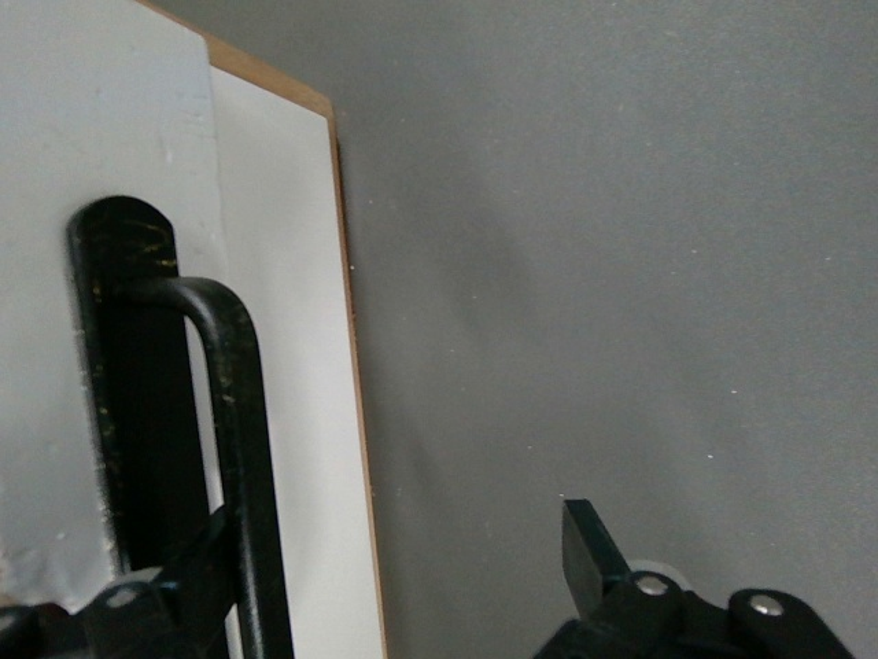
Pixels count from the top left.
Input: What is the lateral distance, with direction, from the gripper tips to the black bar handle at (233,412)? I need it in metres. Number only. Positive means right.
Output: -0.036
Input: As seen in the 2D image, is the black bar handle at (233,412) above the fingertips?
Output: yes
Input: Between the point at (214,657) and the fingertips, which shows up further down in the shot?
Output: the point at (214,657)
